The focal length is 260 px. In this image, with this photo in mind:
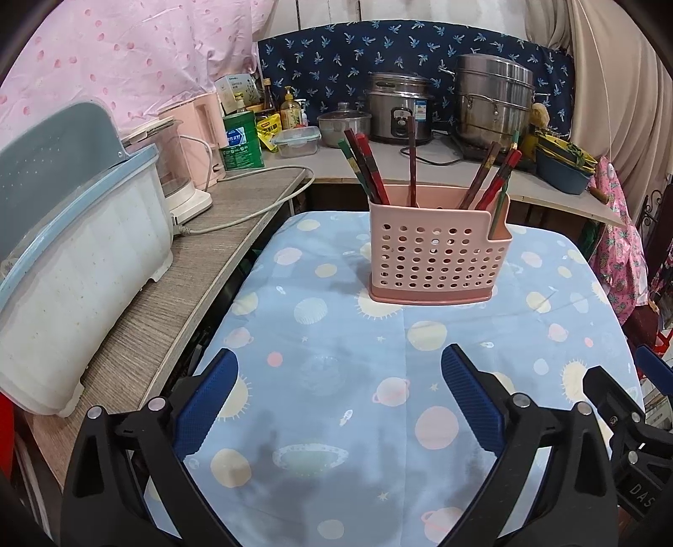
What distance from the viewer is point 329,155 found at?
75.1 centimetres

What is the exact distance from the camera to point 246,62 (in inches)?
32.02

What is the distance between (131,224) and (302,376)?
0.284 meters

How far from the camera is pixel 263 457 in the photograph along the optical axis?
0.689 ft

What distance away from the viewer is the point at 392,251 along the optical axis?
30.1 centimetres

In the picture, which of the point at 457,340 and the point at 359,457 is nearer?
the point at 359,457

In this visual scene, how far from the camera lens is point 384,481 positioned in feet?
0.608

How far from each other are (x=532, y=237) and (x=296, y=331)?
1.666 ft

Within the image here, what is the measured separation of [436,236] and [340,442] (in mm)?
243

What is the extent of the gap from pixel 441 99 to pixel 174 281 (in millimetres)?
1173

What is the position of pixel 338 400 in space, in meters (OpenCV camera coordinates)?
(0.001, 0.138, 0.256)

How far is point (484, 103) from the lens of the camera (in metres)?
0.556

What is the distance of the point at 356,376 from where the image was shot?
276mm

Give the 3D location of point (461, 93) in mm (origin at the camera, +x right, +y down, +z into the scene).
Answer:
(396, -576, 611)

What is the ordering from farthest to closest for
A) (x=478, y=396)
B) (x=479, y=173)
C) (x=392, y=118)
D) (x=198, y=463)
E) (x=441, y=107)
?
(x=441, y=107)
(x=392, y=118)
(x=479, y=173)
(x=198, y=463)
(x=478, y=396)

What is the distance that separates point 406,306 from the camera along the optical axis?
1.127ft

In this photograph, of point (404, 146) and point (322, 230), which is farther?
point (404, 146)

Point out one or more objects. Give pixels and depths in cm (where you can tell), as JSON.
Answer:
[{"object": "blue planet-print tablecloth", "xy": [337, 345], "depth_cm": 30.9}, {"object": "blue-grey lid", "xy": [63, 165]}, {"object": "pink perforated utensil holder", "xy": [438, 257], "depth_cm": 29.2}, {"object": "pale kettle-like appliance", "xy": [177, 168], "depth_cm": 48.1}]
